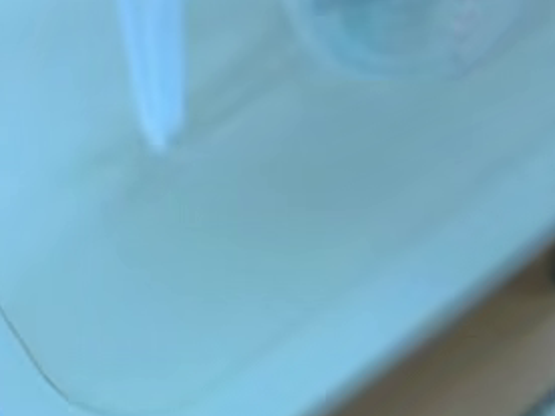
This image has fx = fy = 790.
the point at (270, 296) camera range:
0.243 m.
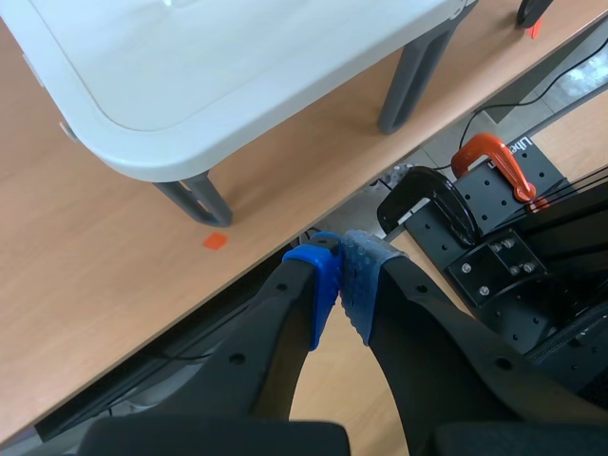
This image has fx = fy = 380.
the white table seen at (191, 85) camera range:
0.233 m.
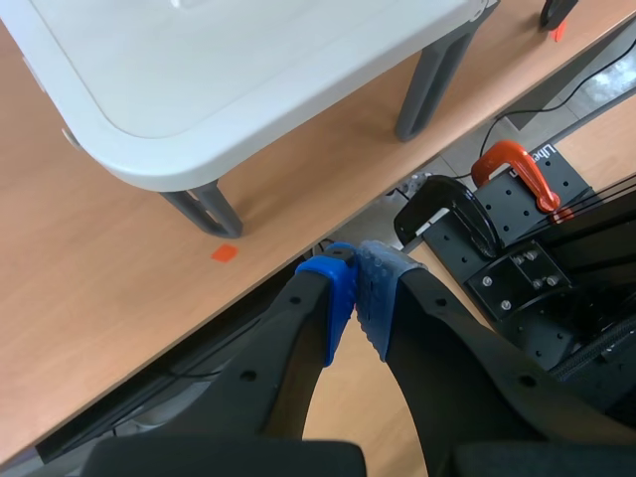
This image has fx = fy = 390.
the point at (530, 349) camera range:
0.402 m.
